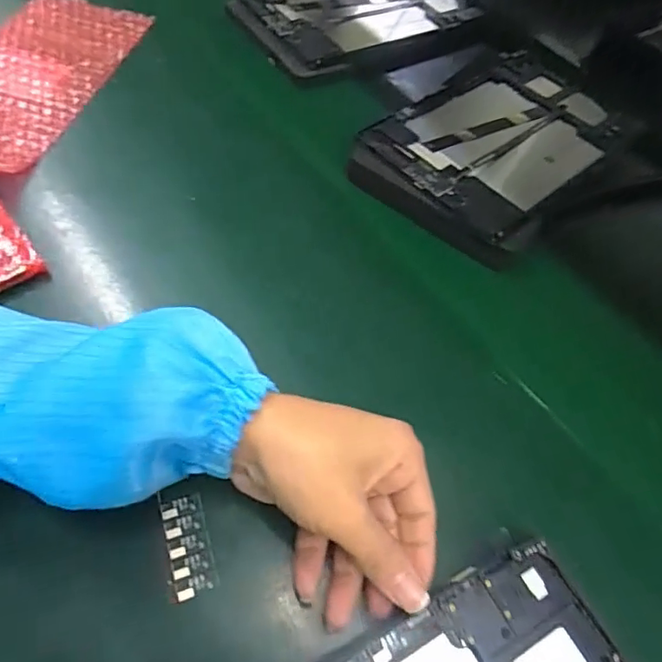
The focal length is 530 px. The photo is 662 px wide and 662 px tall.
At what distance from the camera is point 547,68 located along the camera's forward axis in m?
0.52

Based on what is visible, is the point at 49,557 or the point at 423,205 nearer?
the point at 49,557

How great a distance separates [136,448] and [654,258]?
0.42 meters

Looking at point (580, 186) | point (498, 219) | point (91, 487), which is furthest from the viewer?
point (580, 186)

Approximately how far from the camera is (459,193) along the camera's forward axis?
0.40 metres

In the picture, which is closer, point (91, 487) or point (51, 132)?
point (91, 487)

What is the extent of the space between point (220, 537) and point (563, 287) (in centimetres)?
29.4

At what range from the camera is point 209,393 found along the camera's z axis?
0.722 feet

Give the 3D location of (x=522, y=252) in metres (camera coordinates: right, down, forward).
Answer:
(0.141, -0.058, 0.387)

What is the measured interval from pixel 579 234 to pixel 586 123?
0.13 metres

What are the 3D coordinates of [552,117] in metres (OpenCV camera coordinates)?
(0.200, -0.193, 0.476)

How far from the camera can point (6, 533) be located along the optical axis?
10.35 inches

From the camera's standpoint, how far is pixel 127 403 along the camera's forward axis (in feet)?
0.68

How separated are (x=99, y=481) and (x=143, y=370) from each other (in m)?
0.05

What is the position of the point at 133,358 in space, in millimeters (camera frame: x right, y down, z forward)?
(-82, 12, 218)

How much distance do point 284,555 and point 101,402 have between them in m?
0.12

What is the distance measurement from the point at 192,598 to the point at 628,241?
0.41 m

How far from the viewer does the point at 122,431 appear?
20.8 cm

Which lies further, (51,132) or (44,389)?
(51,132)

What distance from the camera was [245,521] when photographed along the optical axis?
0.909 ft

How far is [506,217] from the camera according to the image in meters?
0.39

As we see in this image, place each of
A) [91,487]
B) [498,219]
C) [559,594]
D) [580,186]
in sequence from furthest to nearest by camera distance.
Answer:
[580,186], [498,219], [559,594], [91,487]

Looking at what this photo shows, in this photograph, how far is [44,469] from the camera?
0.22 metres
